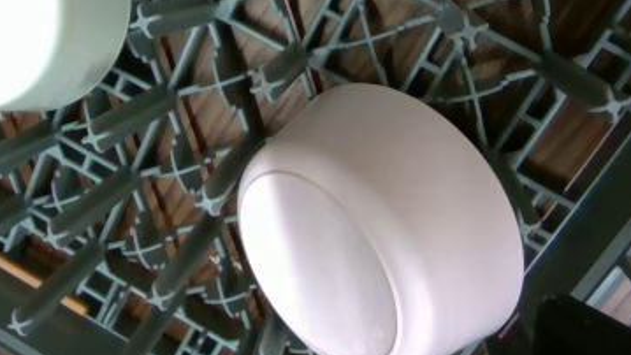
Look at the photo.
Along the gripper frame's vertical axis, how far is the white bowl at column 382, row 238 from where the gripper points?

Down 0.041 m.

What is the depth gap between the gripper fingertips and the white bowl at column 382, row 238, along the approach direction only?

0.079 m.

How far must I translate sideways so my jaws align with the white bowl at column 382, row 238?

Right 0.039 m.

